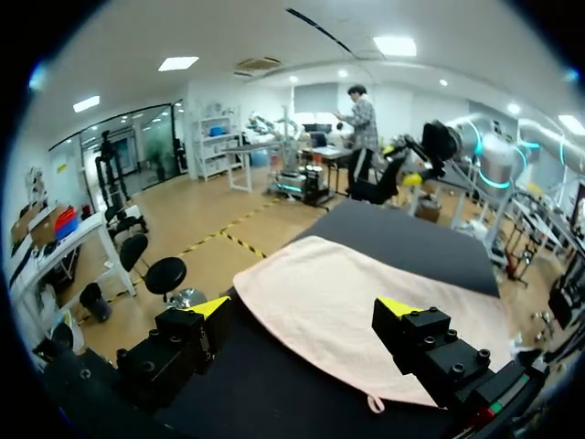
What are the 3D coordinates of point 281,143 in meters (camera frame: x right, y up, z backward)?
(-0.251, 1.164, -2.526)

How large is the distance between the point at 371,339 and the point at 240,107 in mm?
4088

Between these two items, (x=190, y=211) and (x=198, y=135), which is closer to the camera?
(x=190, y=211)

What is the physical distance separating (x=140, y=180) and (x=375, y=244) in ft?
14.452

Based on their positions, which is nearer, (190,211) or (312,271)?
(312,271)

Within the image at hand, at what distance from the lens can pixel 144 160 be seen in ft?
9.423

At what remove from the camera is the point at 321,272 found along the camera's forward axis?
45.1 cm

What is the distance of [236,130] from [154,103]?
77.20 inches

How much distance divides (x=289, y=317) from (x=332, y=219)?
427mm

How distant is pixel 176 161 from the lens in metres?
3.468

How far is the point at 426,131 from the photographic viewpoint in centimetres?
32.9

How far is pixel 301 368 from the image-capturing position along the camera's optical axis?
0.257 meters

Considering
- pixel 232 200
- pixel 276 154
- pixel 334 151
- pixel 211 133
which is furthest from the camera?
pixel 276 154

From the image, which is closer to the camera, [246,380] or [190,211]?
[246,380]

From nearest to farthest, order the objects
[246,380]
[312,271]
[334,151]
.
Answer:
[246,380], [312,271], [334,151]

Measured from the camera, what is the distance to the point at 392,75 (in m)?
2.458

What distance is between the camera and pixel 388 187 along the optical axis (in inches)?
62.59

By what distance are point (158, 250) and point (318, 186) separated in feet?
6.729

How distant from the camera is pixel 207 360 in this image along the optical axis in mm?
67

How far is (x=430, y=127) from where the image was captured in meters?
0.315

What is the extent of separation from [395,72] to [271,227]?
3.418m

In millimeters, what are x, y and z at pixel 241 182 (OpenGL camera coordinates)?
(-964, 730, -3058)

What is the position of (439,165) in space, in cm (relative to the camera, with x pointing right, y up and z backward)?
(30.5, 13.3, -33.0)
